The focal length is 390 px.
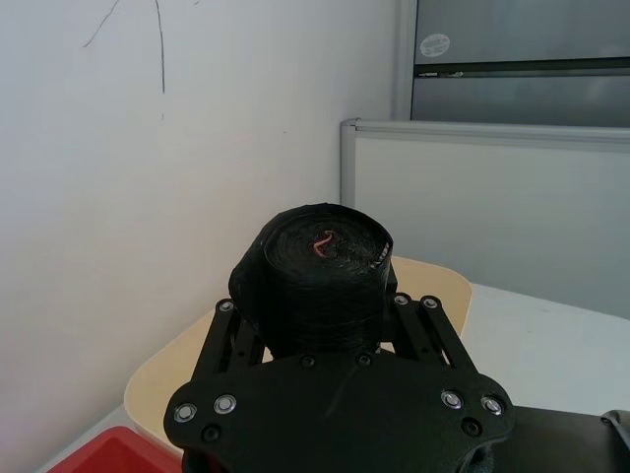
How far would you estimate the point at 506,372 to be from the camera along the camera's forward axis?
1.514ft

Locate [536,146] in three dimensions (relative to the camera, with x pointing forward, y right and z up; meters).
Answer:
(0.592, 0.343, 0.141)

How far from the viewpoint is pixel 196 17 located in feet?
1.284

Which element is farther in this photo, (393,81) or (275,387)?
(393,81)

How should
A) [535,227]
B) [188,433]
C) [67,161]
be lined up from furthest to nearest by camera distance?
1. [535,227]
2. [67,161]
3. [188,433]

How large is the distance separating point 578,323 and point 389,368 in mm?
564

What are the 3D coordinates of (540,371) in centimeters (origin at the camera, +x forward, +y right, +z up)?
(46.5, 27.5, -16.1)

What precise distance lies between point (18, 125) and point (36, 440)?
0.274 meters

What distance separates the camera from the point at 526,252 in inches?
25.86

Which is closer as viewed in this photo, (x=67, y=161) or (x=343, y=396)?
(x=343, y=396)

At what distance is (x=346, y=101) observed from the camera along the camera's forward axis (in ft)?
2.339

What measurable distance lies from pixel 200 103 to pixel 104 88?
11.1cm

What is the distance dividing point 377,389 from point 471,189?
611 millimetres

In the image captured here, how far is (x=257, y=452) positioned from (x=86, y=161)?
32.2 centimetres

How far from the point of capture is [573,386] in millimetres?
440

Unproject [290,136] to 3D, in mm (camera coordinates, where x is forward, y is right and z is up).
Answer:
(589, -35, 154)

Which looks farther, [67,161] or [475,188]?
[475,188]

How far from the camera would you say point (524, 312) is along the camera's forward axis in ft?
1.901

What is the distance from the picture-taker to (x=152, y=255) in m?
0.424

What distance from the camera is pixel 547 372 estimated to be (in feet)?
1.515

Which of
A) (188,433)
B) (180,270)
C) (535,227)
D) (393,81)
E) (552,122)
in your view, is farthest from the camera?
(393,81)

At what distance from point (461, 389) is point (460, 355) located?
0.088ft

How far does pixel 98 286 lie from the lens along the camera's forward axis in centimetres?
37.3
